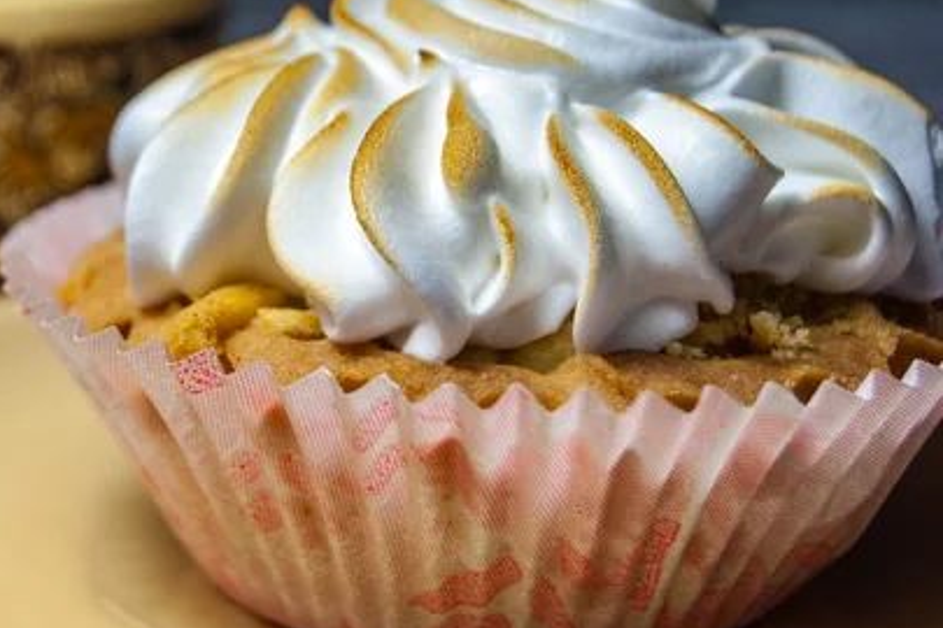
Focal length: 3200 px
the point at (534, 203) / the pink paper cupcake liner at (483, 487) distance: 0.03 meters
the point at (520, 119) / the point at (3, 394) distance: 0.08 meters
viewer distance to the pink paper cupcake liner: 0.29 meters
camera range to the point at (534, 203): 0.30 meters
farther from lens, the point at (520, 119) or the point at (3, 394): The point at (3, 394)
measured depth of the point at (920, 489): 0.33 meters
